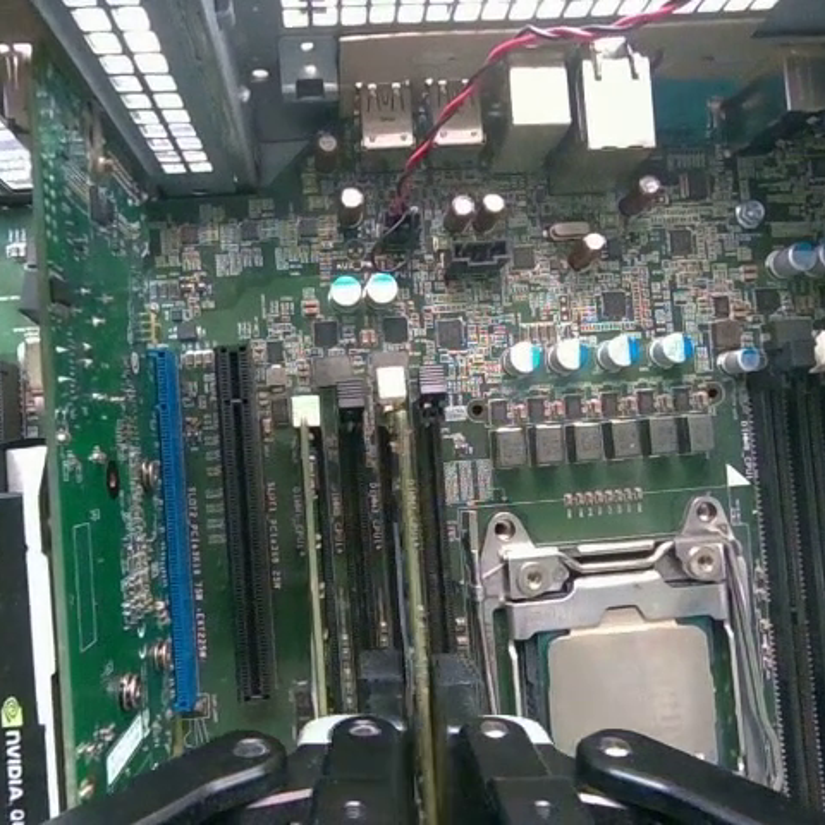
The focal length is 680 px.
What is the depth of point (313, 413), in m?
0.163
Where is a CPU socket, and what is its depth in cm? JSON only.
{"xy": [623, 653], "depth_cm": 17.6}
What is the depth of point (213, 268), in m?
0.182
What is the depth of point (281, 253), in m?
0.183
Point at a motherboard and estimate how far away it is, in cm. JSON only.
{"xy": [547, 293], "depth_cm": 18.6}
